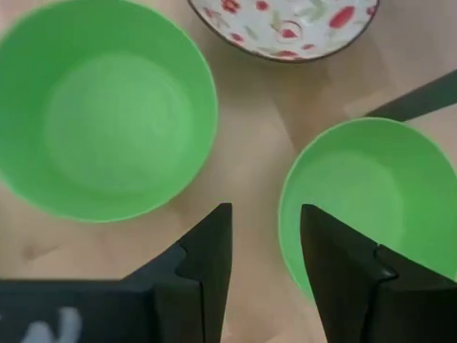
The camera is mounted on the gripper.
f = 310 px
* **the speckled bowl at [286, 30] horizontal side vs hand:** right
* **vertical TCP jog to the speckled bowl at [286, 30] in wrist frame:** up 7.3 cm
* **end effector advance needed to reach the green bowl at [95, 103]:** 10.8 cm
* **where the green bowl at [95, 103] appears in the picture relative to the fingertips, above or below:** above
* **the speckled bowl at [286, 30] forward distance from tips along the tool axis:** 14.0 cm
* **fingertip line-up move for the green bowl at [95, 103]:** left 10.6 cm, up 2.7 cm
